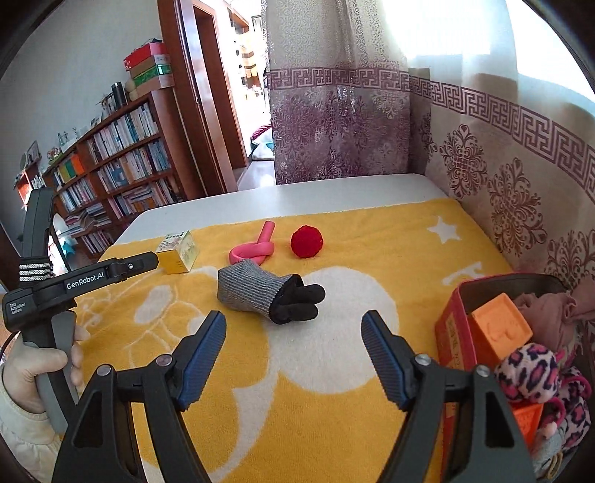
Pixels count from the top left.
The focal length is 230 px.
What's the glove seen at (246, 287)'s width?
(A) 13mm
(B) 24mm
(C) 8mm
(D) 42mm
(D)
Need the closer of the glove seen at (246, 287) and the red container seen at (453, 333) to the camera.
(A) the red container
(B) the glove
(A)
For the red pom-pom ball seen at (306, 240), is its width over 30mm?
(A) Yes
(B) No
(A)
